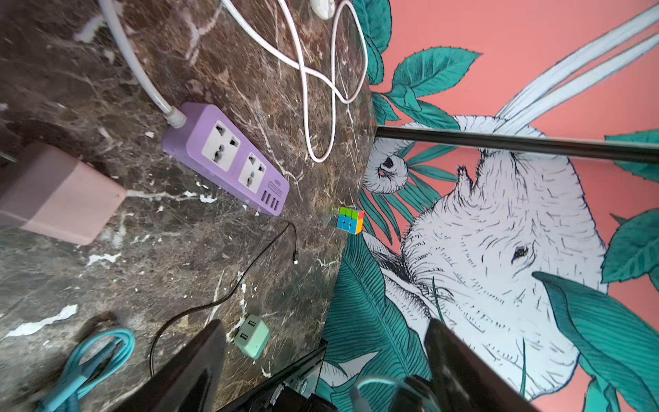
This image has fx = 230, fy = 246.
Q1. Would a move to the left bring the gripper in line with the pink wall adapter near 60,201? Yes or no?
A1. Yes.

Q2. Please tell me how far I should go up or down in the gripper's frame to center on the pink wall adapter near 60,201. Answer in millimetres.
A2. The gripper should go 29 millimetres up.

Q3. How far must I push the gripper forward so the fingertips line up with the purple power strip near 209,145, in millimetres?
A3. Looks like 139 millimetres.

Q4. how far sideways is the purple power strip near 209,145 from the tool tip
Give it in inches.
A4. Just about 3.9 inches left.

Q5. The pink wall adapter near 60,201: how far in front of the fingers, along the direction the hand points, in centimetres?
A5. About 5.3 centimetres.

